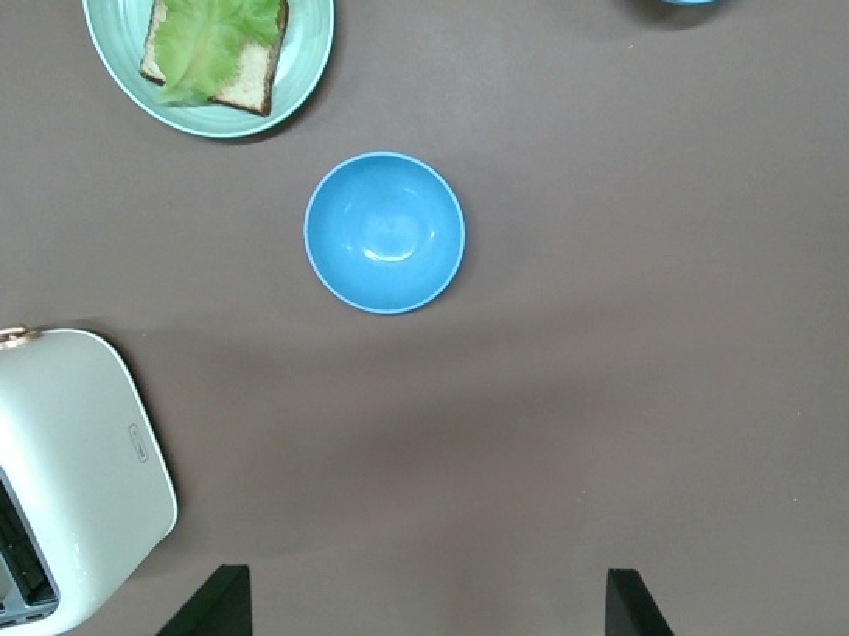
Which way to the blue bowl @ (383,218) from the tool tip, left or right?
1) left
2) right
1

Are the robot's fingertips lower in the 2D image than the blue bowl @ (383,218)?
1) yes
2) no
1

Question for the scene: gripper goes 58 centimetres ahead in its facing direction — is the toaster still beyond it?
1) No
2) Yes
1

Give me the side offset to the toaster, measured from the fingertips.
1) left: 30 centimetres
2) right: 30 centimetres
1

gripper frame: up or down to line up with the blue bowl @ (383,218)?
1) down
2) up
2

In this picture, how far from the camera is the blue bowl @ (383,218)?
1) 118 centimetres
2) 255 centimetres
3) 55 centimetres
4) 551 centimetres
3

